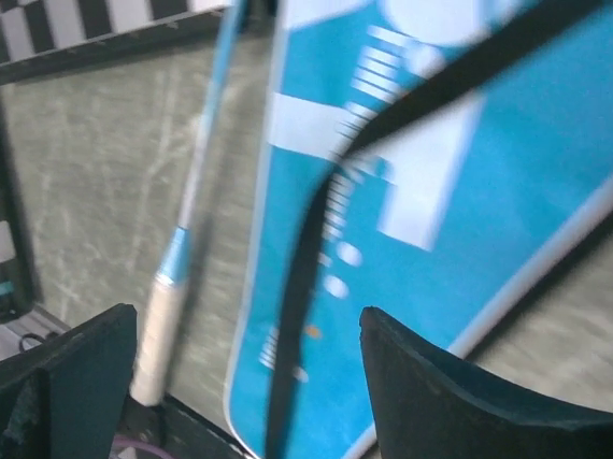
- Seen from the wrist camera, is moving the racket handle at (169, 292) toward the strap at (431, 90) a move to the right or to the left?
[A] right
[B] left
- [A] right
- Vertically in the image, from the racket handle at (169, 292) to the strap at (431, 90): up or down?
[A] up
[B] down
- [A] up
- Is the strap at (431, 90) a place that the racket handle at (169, 292) reaches by moving closer to the camera or farther from the camera?
[A] closer
[B] farther
- [A] closer
